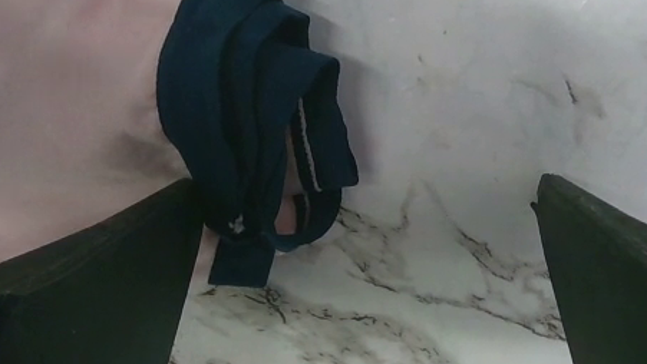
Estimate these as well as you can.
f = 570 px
<question>Hit the garment @ column 104, row 73 from its right side, as seen in the image: would it move toward the picture's middle?
A. yes
B. no</question>
<answer>B</answer>
<question>Which vertical edge of the picture, left or right, is furthest from the pink cloth @ column 49, row 23?
A. right
B. left</question>
<answer>A</answer>
<question>Suppose the robot wants the garment @ column 104, row 73 to leave its view as fast as possible. Should it rotate the camera right or left?
A. left
B. right</question>
<answer>B</answer>
